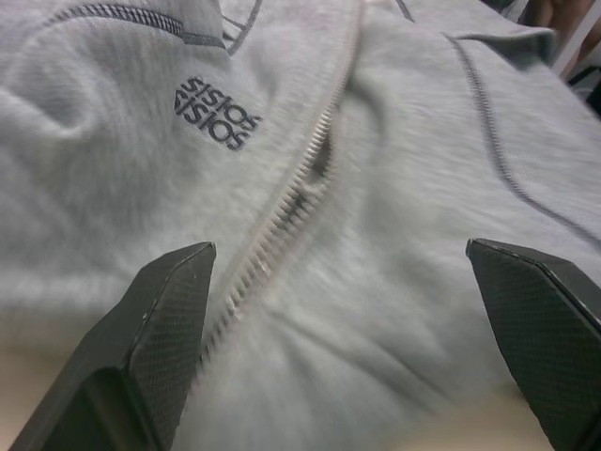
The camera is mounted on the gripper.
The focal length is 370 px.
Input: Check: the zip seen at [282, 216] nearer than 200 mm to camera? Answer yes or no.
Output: yes
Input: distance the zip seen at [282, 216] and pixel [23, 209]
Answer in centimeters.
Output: 7.3
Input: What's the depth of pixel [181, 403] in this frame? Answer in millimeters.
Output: 76
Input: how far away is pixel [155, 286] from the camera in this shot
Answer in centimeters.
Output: 7.1
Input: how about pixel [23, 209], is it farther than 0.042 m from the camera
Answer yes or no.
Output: yes
